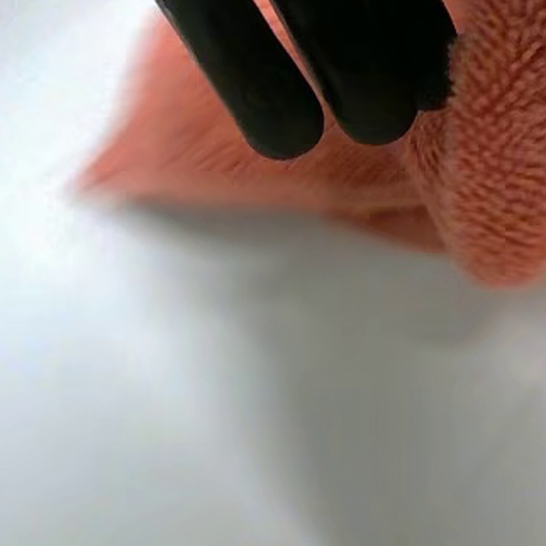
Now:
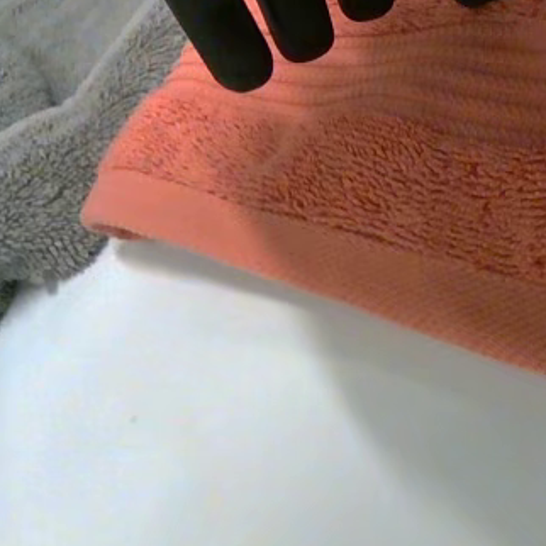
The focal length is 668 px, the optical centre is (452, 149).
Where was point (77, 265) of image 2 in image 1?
out of view
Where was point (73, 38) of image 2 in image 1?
out of view
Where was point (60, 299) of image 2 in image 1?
out of view
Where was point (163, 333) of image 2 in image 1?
out of view
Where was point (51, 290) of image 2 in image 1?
out of view
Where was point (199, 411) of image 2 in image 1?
out of view
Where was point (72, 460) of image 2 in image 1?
out of view
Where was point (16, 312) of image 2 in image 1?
out of view
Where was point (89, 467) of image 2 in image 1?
out of view
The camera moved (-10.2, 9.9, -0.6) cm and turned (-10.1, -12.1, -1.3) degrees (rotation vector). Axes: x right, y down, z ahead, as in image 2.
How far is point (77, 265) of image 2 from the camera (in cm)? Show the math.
In image 1: out of view, so can't triangulate
Depth ≈ 20.5 cm
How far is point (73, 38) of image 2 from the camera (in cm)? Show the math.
In image 1: out of view, so can't triangulate
Depth ≈ 32.9 cm
